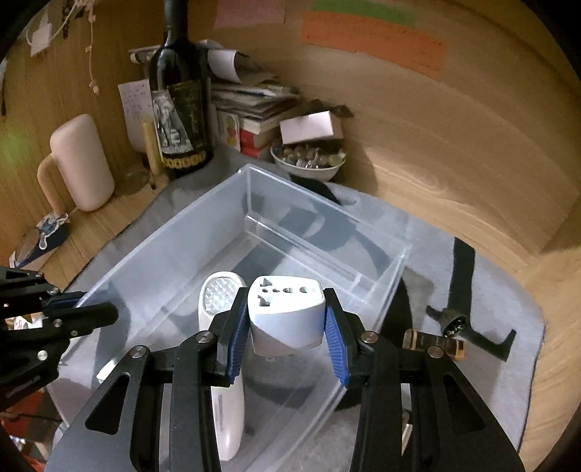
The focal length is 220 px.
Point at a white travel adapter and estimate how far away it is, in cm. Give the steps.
Pixel: (287, 312)
Endpoints: (249, 317), (325, 313)
Apparent size = √((325 - 249)² + (317 - 313)²) = 76 px
True size ≈ 3.5 cm
Depth = focal length × true size / apparent size = 220 × 3.5 / 76 = 10.1 cm
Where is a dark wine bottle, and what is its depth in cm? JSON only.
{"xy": [182, 109], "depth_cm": 20.5}
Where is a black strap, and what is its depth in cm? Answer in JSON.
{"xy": [461, 283], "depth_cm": 21.7}
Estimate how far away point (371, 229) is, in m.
0.16
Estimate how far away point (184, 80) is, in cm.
18.3
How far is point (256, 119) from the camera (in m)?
0.26
